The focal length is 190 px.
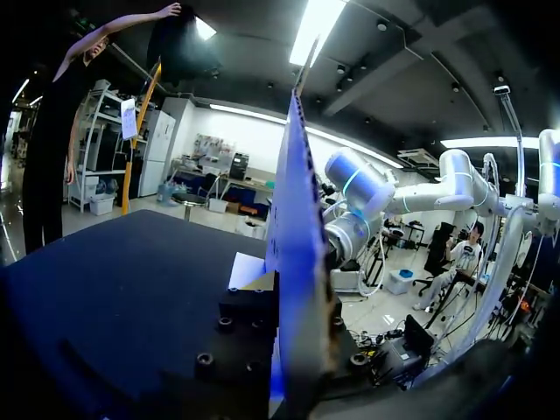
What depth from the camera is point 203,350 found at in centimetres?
17.5

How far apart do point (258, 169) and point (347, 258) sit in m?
4.704

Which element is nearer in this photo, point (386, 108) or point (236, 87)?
point (386, 108)

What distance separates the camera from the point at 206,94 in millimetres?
4047

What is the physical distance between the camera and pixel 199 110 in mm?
4468

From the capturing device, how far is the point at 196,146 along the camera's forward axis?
4575 mm

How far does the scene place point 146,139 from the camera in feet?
9.662

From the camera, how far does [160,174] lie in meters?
3.791

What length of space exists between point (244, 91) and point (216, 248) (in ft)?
16.007

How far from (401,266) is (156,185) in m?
5.743

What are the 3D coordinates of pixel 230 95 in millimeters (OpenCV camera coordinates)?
(-1347, -2895, 4150)

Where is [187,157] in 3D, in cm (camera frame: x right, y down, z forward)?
(-245.5, -123.9, 429.6)

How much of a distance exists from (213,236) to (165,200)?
134.64 inches

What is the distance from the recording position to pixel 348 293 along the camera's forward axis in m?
1.821

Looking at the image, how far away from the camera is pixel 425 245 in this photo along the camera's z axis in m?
4.961

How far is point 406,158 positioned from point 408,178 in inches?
42.31

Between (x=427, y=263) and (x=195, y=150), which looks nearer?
(x=427, y=263)

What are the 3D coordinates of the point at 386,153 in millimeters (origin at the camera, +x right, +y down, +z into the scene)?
(3197, -1578, 4848)

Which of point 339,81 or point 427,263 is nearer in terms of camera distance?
point 427,263

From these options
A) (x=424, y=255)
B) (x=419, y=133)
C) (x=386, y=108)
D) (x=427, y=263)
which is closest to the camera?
(x=427, y=263)

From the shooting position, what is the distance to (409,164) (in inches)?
182.35

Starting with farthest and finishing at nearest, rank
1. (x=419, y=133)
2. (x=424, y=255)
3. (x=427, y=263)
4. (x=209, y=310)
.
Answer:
(x=424, y=255)
(x=419, y=133)
(x=427, y=263)
(x=209, y=310)

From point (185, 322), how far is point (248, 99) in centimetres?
504.0
